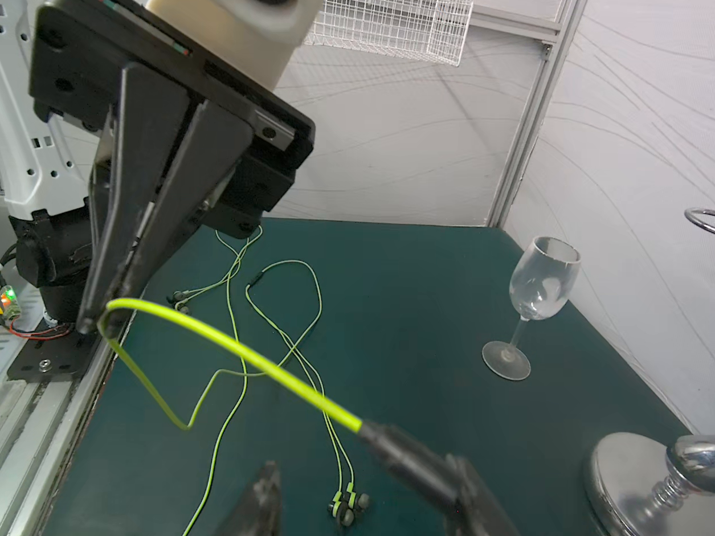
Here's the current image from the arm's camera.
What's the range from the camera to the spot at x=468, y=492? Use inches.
3.0 in
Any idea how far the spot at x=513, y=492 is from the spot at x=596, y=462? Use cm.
11.1 cm
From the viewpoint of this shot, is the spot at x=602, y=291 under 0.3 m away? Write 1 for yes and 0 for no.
0
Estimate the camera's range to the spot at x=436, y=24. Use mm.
630 mm
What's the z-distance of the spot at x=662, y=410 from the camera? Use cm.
56.5 cm
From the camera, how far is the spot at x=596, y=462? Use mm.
447 mm
